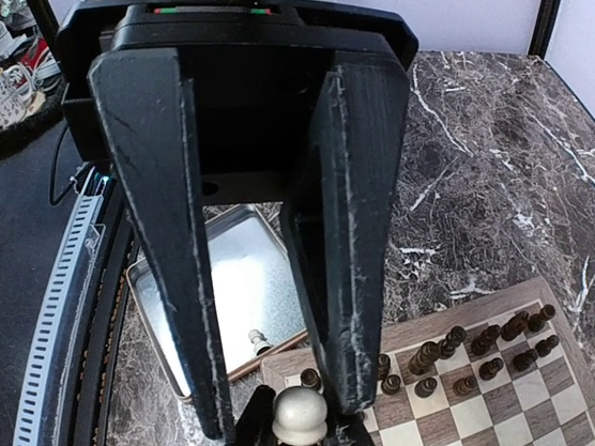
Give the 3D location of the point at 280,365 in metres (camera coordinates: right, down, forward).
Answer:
(-0.014, 0.121, 0.296)

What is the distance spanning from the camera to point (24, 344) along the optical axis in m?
0.34

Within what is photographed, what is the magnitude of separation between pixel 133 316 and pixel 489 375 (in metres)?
0.35

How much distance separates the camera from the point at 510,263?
1.150 feet

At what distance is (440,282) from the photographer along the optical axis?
35.0 cm

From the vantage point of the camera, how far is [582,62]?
1.642 ft

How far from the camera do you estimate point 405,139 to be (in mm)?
473

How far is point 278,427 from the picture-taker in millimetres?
70

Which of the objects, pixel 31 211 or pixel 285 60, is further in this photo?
pixel 31 211

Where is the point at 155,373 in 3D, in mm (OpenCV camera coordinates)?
(-139, 149, 322)

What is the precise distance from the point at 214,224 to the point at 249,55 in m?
0.35

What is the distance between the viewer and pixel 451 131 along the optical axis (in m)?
0.48

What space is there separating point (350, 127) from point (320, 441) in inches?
2.59

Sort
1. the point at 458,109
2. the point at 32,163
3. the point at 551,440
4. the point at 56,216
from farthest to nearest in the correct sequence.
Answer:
the point at 32,163
the point at 458,109
the point at 56,216
the point at 551,440

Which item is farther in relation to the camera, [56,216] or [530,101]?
[530,101]

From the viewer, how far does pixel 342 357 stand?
0.223 feet

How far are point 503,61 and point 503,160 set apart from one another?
0.963 feet

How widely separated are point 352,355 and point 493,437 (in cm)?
26.9

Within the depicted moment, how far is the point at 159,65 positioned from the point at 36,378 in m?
0.42

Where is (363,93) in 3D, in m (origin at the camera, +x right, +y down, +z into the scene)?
(0.014, -0.028, 0.075)

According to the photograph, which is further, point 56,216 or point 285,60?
point 56,216

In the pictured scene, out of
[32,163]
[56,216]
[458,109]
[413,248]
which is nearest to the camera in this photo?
[413,248]

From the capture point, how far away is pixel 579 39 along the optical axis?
491 mm
